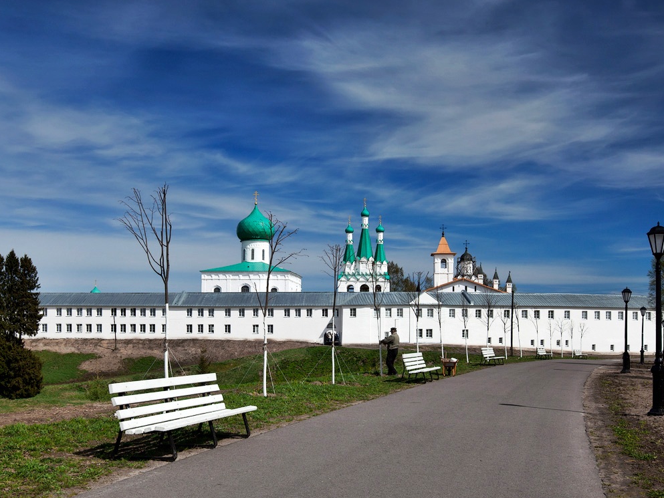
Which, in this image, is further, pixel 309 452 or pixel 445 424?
pixel 445 424

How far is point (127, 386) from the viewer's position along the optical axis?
818cm

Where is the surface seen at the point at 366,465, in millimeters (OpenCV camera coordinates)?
(420, 2665, 7448)

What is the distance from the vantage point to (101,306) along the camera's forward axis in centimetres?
6494

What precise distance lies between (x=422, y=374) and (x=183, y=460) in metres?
14.2

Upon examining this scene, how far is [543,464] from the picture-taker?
7.62 m

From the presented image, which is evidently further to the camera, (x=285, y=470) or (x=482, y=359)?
(x=482, y=359)

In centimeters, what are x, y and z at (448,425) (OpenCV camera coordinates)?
(202, 306, 1048)

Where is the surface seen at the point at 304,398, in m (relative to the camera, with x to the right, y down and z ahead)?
(-0.61, 3.35, 13.56)

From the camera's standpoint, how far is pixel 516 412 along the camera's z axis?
12207 mm

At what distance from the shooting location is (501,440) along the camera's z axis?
9.18 meters

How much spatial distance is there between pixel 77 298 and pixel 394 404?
60.5m

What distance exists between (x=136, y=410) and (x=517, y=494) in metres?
4.81

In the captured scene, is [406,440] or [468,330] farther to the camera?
[468,330]

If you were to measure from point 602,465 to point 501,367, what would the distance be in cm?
2154

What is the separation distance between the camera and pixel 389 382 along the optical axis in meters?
18.7

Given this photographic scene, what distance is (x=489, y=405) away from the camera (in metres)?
13.3

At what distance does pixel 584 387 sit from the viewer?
18.6 m

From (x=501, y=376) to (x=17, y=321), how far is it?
31.7 meters

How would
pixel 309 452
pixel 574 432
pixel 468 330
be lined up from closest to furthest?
pixel 309 452, pixel 574 432, pixel 468 330

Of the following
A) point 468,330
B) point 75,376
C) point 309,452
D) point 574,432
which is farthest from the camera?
point 468,330

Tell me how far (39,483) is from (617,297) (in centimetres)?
6267

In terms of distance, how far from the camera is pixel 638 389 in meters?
18.4
